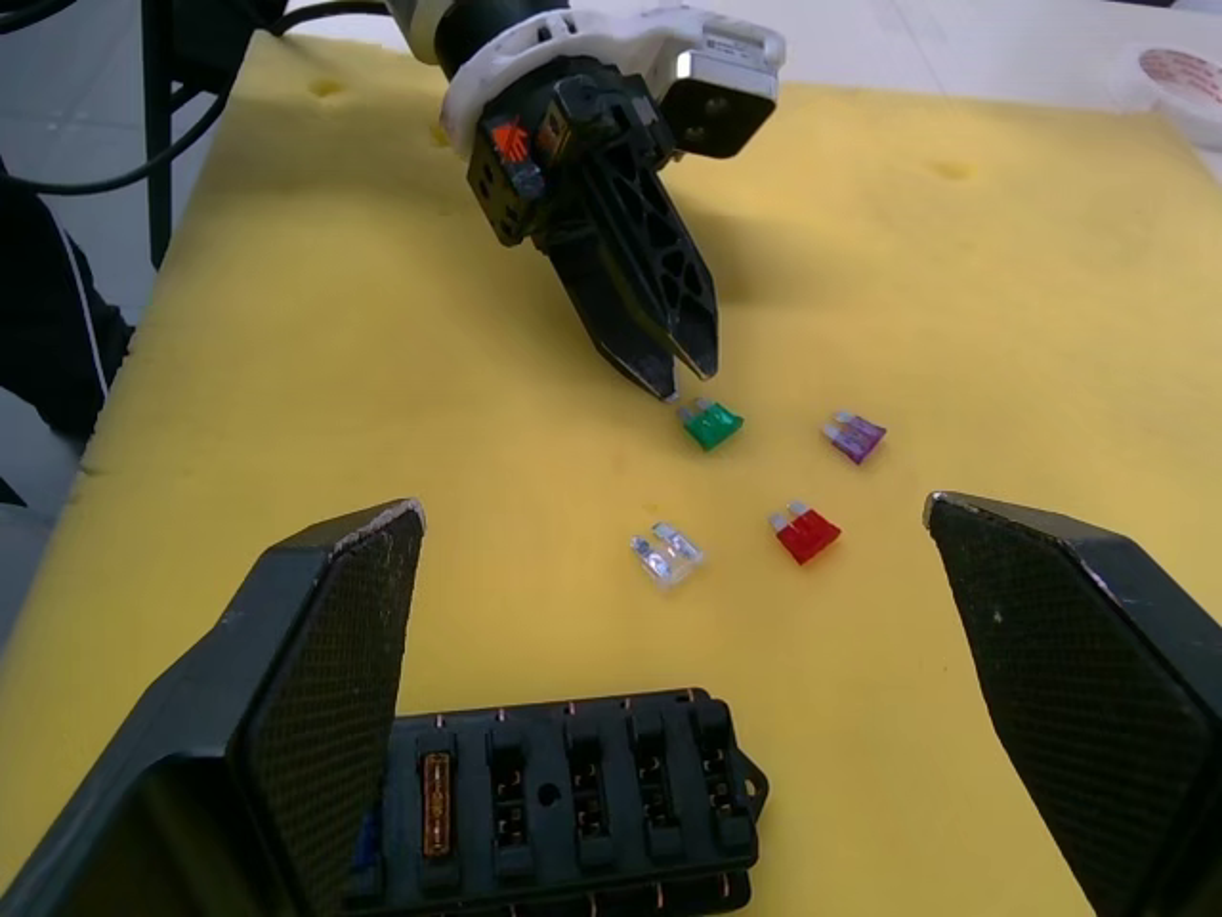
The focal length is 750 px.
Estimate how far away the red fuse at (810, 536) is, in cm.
24.1
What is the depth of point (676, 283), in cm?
24.4
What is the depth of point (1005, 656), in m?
0.09
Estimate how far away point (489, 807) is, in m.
0.16
